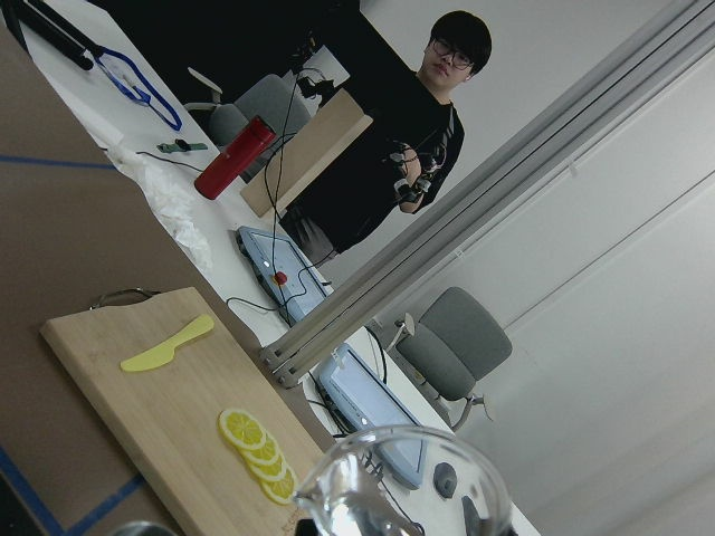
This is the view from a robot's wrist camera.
Measure the straight-line distance from the surface at (x=432, y=101) to the surface at (x=467, y=195). Use centimetres. Number only.
=> 67.4
The surface at (x=101, y=359) is how far from the camera? Use centimetres. Number only.
=> 50.4
What's the camera depth reading for the surface at (x=467, y=195)? Use centimetres. Number only.
=> 64.3
